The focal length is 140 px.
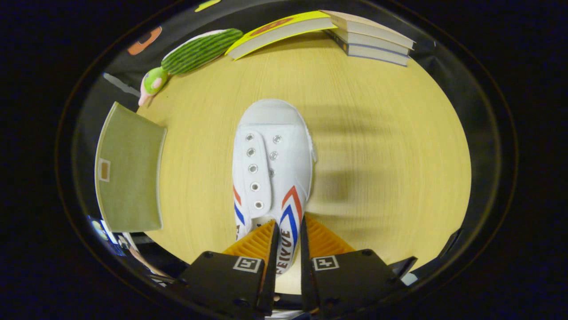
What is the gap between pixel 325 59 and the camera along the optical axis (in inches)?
8.05

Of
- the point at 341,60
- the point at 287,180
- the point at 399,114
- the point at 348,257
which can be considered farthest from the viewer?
the point at 341,60

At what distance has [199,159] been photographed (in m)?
0.20

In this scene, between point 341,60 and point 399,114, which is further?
point 341,60

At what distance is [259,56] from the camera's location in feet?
0.79

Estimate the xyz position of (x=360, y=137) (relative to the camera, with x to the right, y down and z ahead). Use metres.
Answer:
(0.090, -0.034, 0.159)

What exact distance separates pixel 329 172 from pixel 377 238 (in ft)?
0.39

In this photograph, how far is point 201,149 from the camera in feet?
0.65

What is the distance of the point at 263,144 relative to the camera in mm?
128

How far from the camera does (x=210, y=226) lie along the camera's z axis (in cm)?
16.6

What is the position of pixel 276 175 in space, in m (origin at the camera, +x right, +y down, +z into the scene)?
(-0.010, 0.014, 0.125)

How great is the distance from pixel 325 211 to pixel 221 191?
0.14 meters

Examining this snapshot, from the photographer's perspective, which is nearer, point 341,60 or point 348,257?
point 348,257

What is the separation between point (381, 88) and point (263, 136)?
0.22 metres

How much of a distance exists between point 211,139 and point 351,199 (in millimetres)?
217

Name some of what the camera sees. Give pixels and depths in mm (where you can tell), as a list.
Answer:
- plush toy [195, 53]
- wooden table [390, 133]: 152 mm
- white shoe [270, 169]: 126 mm
- green storage box [128, 171]

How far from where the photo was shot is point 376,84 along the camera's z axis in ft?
0.57

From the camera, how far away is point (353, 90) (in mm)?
177
